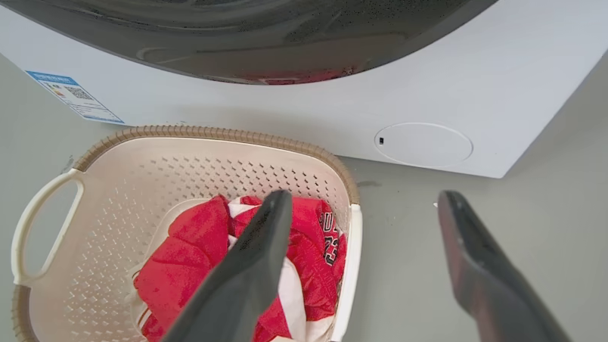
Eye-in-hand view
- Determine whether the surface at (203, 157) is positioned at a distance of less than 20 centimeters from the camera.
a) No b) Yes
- a) No
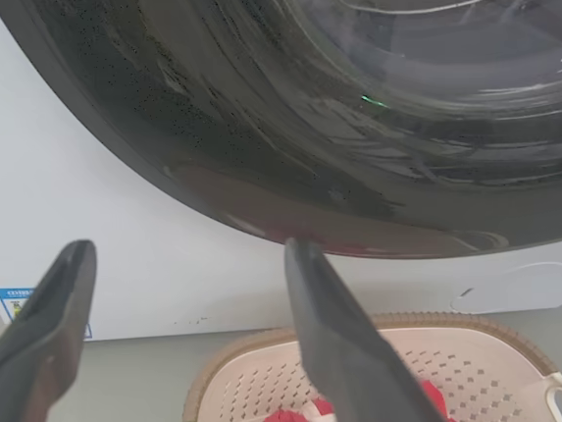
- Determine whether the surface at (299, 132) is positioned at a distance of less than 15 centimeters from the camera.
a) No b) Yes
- a) No
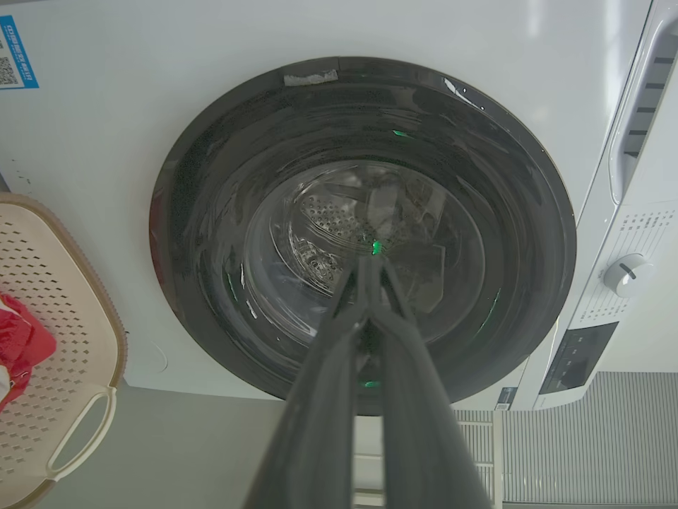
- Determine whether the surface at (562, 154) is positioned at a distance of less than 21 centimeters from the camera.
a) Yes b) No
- b) No
